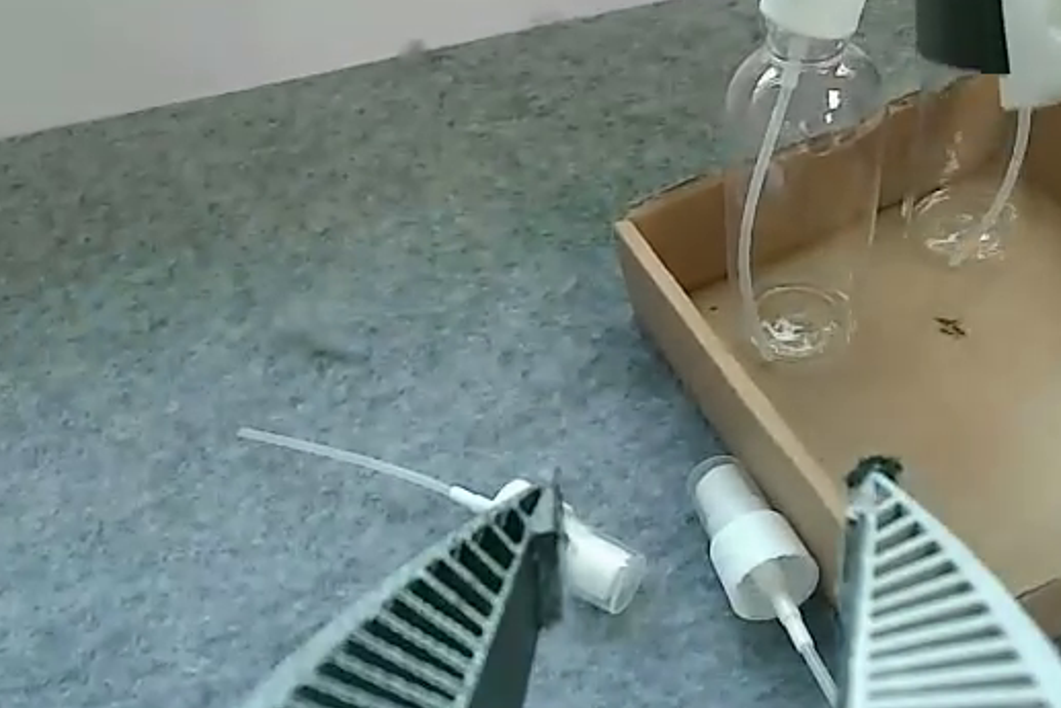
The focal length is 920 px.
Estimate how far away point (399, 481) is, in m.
0.28
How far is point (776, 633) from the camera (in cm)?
23.3
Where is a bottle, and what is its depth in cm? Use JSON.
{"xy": [803, 107], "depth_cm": 22.6}
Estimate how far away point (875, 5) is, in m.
0.41
